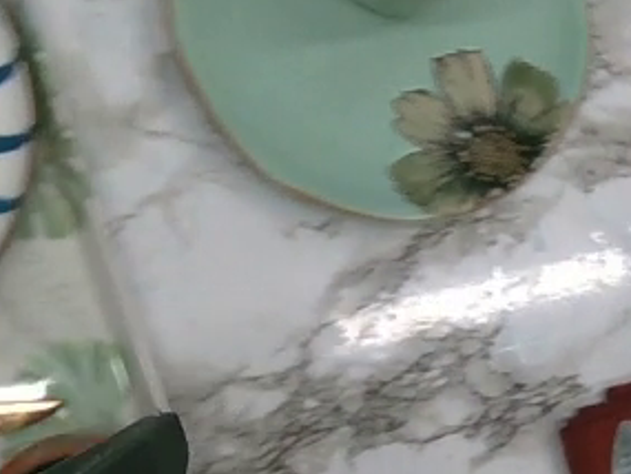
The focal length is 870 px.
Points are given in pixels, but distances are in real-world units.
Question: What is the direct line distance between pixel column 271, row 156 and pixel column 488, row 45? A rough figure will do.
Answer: 5 inches

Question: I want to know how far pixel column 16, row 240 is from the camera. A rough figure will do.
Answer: 15 inches

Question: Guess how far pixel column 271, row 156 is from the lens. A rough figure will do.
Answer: 15 inches

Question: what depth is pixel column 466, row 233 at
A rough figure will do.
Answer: 16 inches

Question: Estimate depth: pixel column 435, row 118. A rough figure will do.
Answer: 16 inches

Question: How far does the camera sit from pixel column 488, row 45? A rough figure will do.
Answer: 17 inches

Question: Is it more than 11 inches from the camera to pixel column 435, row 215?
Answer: yes

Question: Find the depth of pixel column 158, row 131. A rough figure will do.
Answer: 16 inches

